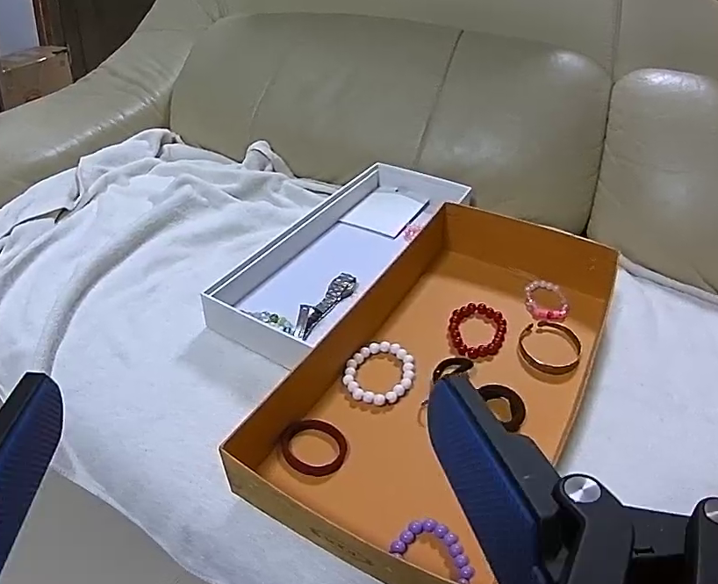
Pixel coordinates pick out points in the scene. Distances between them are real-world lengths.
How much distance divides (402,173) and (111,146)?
0.504m

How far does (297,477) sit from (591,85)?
62.1 centimetres

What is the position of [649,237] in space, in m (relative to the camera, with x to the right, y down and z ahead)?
(0.367, -0.056, 0.600)

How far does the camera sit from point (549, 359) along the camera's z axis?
468mm

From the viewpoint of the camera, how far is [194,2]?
983 millimetres

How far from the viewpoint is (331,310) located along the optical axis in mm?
518

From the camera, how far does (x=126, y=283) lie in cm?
54.5

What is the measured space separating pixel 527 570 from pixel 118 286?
1.800ft

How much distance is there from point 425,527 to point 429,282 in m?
0.273

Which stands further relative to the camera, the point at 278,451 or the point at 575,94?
the point at 575,94

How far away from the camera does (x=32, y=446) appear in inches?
3.57

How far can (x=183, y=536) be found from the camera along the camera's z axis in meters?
0.383

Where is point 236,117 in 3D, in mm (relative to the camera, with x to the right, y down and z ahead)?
(-192, -281, 817)

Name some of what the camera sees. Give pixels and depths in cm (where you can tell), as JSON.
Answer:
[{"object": "gold bangle", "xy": [551, 347]}, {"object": "white box", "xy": [286, 253], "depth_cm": 57.4}, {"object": "dark red ring", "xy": [314, 446]}, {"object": "beige leather sofa", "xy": [506, 90], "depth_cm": 68.5}, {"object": "watch", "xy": [327, 301], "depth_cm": 52.0}, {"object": "white blanket", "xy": [111, 266], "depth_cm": 56.1}]

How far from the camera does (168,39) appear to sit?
96.7 centimetres

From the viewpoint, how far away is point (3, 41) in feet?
6.727

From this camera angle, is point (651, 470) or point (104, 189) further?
point (104, 189)

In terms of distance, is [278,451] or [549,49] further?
[549,49]
